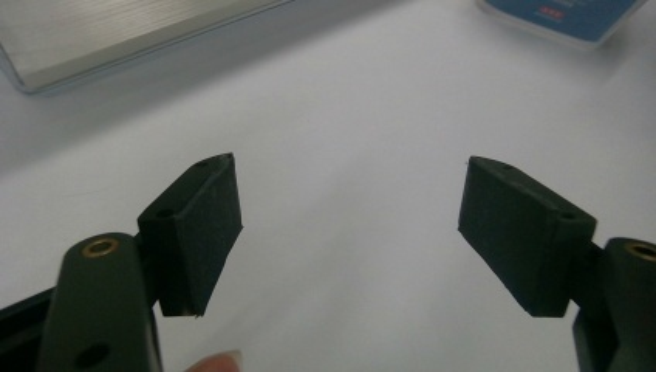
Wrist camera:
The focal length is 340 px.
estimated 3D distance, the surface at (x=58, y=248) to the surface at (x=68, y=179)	37 mm
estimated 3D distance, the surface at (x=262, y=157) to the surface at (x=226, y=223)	99 mm
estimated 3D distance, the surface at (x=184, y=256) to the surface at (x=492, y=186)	81 mm
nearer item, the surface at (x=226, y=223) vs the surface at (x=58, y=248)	the surface at (x=226, y=223)
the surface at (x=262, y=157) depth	192 mm
